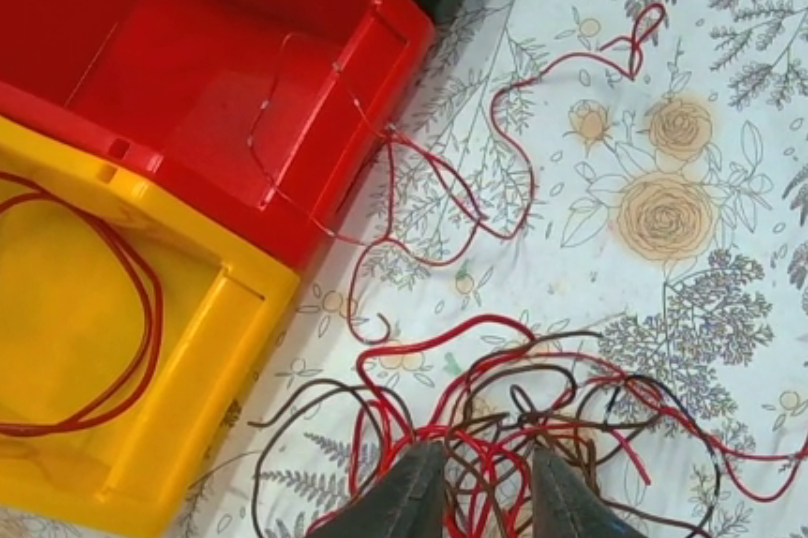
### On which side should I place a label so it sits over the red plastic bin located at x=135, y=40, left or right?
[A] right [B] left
B

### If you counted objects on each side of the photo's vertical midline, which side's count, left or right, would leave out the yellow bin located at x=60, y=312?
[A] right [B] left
A

